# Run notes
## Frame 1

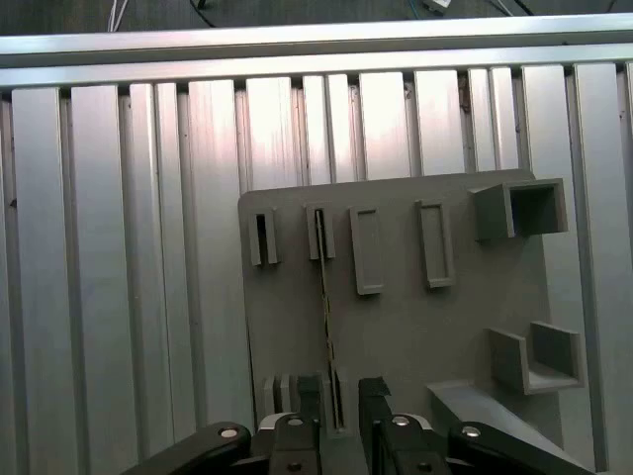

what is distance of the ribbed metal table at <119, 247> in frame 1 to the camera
26.5 cm
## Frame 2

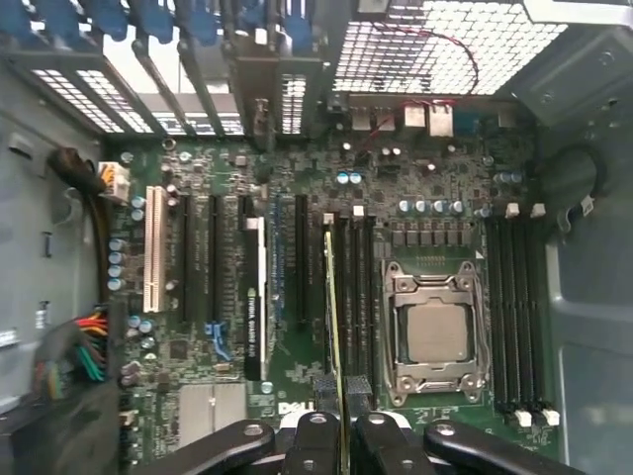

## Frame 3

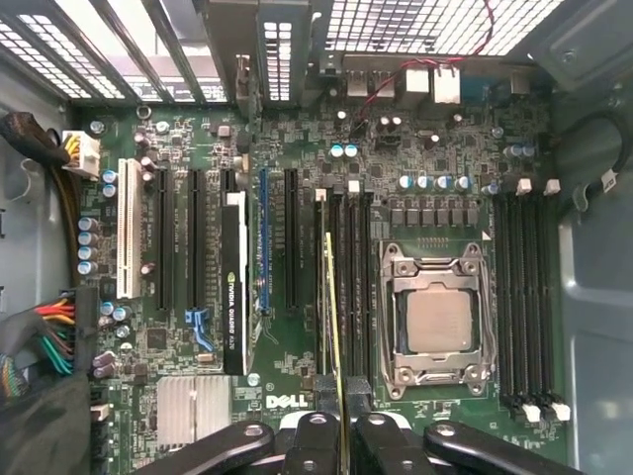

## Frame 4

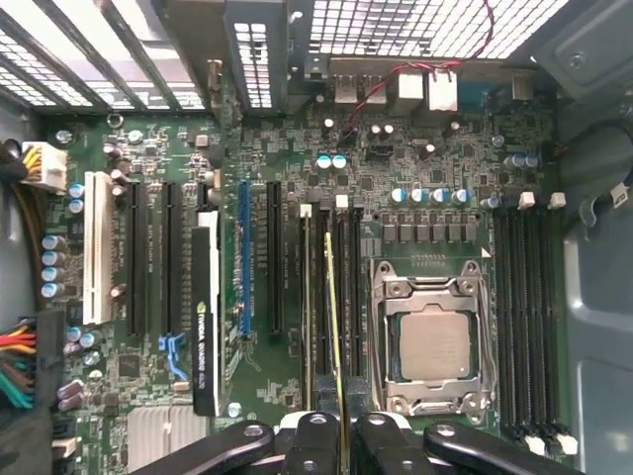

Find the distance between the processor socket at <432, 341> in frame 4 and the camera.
23.7 cm
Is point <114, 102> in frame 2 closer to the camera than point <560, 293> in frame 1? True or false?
true
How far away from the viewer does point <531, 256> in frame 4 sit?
24.8 cm
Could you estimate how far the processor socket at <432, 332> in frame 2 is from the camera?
27.9 cm
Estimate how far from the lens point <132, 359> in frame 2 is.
27.0 cm
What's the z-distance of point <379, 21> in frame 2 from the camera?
17.8 cm
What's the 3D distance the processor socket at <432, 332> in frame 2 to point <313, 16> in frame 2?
21.4 cm
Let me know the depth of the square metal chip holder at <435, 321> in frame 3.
25.6 cm
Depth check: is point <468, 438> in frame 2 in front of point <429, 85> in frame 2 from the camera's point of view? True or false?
true
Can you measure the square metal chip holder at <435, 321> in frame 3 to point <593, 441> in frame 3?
12.5 cm
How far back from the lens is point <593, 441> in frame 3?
24.7 cm
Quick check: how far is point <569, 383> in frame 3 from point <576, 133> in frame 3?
16.8 cm
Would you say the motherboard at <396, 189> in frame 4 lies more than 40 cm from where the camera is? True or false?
false
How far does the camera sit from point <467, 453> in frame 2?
9.6 cm
